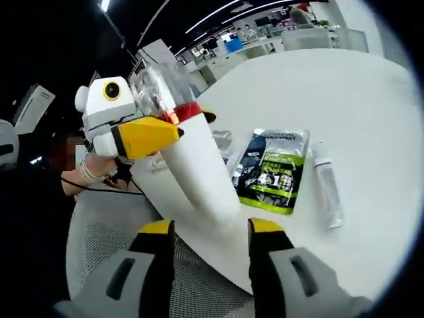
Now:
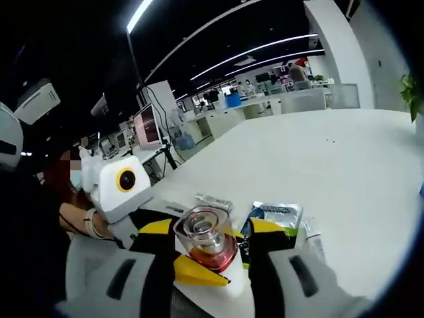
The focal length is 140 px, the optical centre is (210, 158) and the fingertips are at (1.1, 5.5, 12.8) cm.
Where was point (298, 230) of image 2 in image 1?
[305, 158]
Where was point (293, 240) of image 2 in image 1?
[300, 171]
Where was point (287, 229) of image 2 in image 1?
[292, 157]
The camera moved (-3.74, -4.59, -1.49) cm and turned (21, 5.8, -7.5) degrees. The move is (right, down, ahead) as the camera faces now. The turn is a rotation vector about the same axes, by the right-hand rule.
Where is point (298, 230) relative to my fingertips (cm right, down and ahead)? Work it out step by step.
Same point in image 1: (305, 158)
Lens distortion: too large to triangulate
Estimated depth ≈ 19.1 cm
Right of the camera ≈ 15.8 cm
Down from the camera ≈ 12.9 cm
Offset = (right, down, depth) − fingertips = (15.8, 12.9, 19.1) − (1.1, 5.5, 12.8) = (14.7, 7.4, 6.3) cm
Between the fingers? no
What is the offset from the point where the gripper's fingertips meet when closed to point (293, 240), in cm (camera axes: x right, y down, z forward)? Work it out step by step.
Same point in image 1: (300, 171)
Lens distortion: too large to triangulate
Estimated depth ≈ 17.8 cm
Right of the camera ≈ 14.3 cm
Down from the camera ≈ 14.0 cm
Offset = (right, down, depth) − fingertips = (14.3, 14.0, 17.8) − (1.1, 5.5, 12.8) = (13.2, 8.5, 5.0) cm
Between the fingers? no
